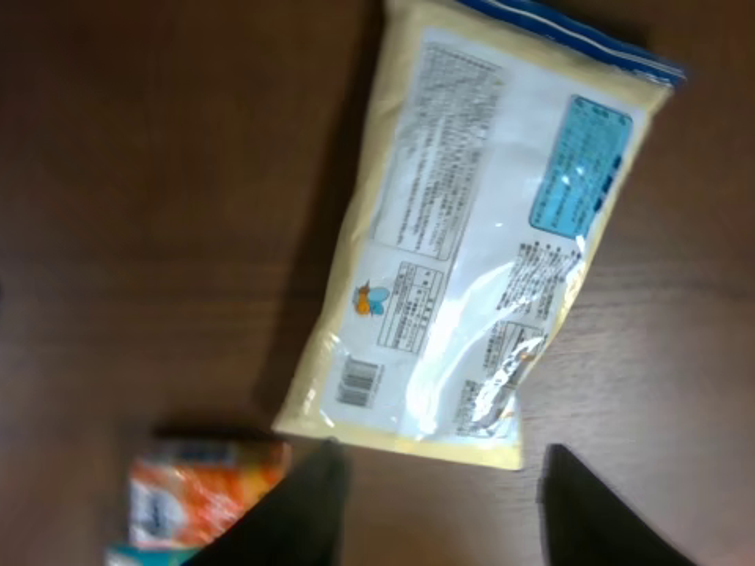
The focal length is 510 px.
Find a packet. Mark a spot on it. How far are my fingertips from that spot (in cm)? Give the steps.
Where the fingertips would meet: at (439, 469), depth ≈ 9.5 cm
Packet: at (516, 99), depth ≈ 21.6 cm
Ahead = object depth − fingertip depth = 21.6 − 9.5 = 12.1 cm
Right of the fingertips ≈ 3.2 cm
Down from the fingertips ≈ -11.2 cm
Distance = √(ahead² + right² + down²) = √(12.1² + 3.2² + (-11.2)²) = 16.8 cm
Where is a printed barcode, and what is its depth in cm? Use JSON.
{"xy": [359, 378], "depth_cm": 24.5}
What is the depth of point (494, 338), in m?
0.251
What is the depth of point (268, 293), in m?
0.253
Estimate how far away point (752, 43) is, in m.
0.253
